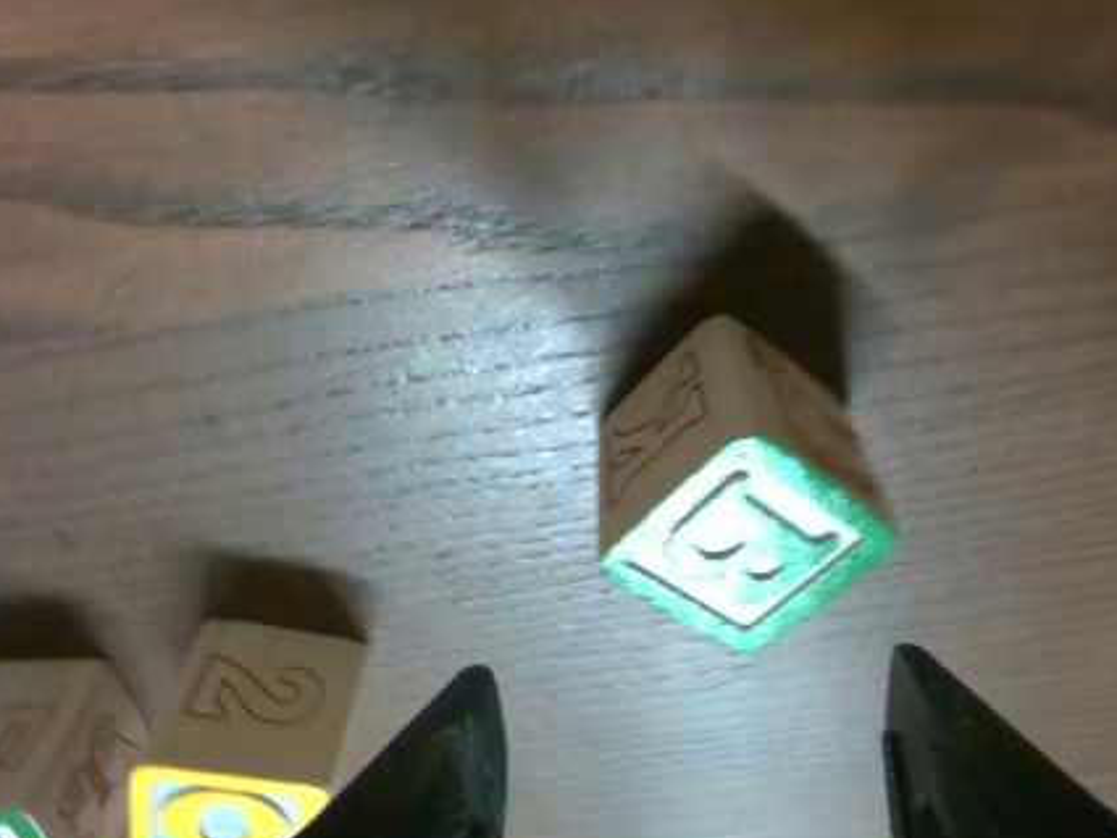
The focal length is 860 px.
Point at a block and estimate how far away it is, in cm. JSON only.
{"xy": [745, 508], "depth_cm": 10.6}
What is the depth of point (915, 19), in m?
0.105
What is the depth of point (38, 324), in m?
0.120
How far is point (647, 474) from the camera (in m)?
0.113
